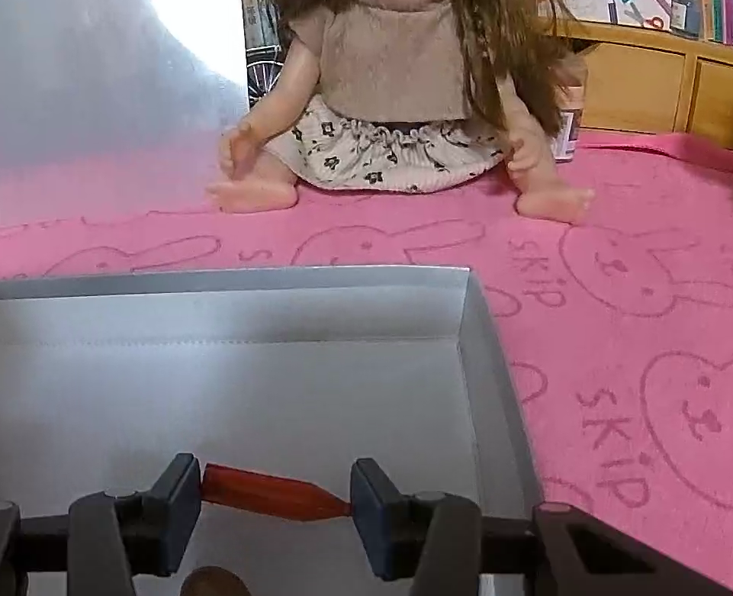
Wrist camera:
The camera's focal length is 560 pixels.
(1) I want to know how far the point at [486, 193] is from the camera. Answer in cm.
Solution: 33.8 cm.
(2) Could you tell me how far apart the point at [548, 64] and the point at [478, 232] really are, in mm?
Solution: 122 mm.
